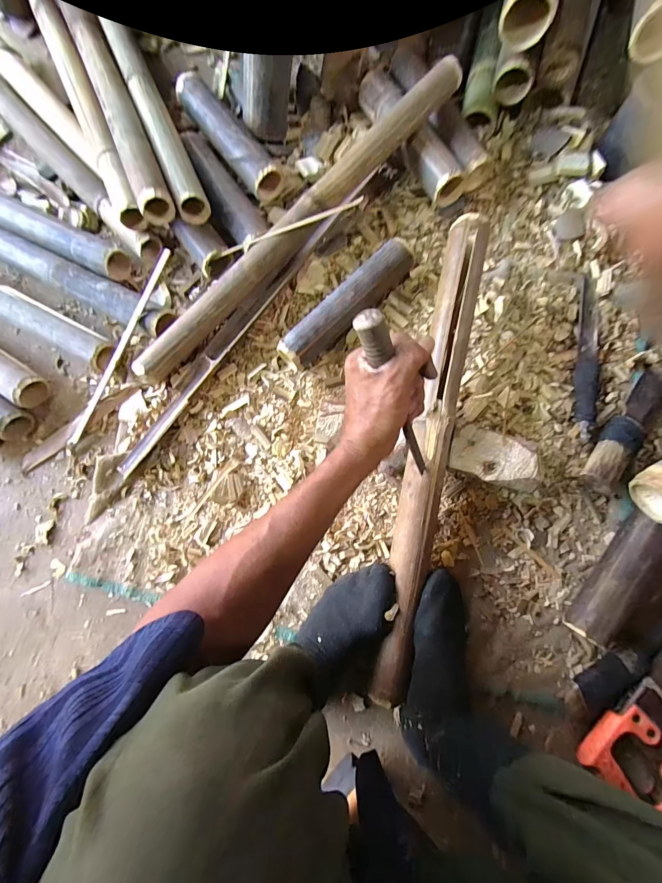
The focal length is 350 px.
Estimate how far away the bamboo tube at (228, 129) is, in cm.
61.3
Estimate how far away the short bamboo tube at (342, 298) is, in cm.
56.4
